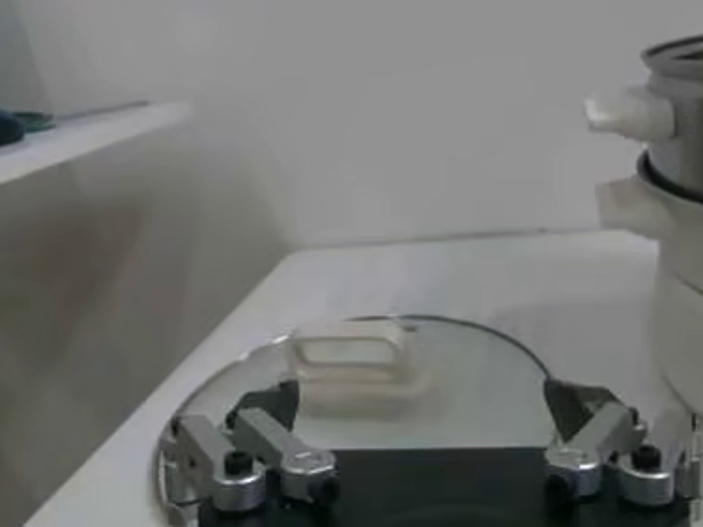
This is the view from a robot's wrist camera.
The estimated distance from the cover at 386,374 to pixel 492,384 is 8.5 cm.
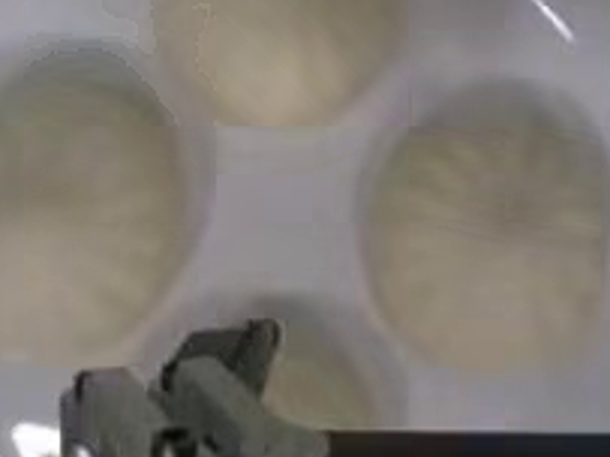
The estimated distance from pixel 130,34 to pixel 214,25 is 2.7 cm.
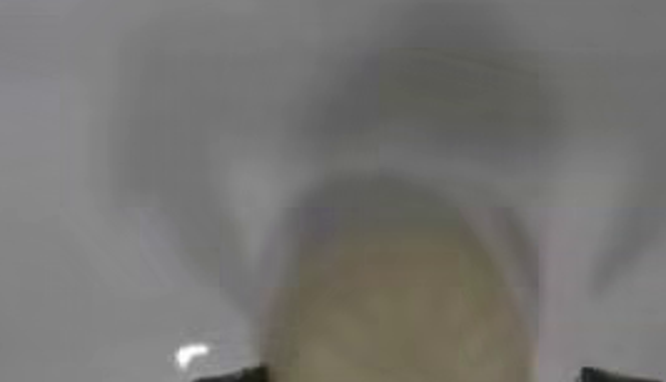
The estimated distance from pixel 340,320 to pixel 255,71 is 8.3 cm.
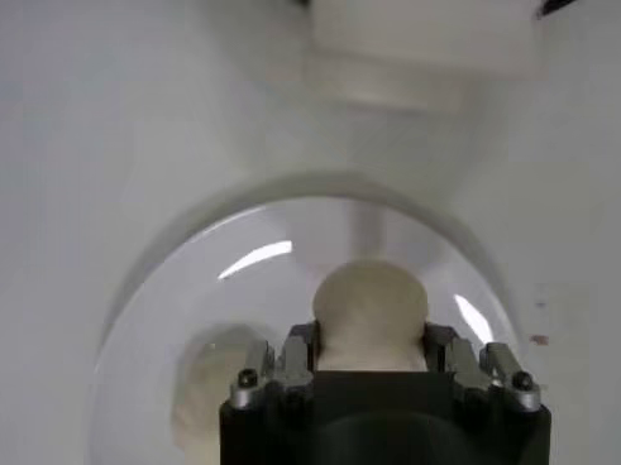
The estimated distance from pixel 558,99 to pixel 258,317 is 33.8 cm.
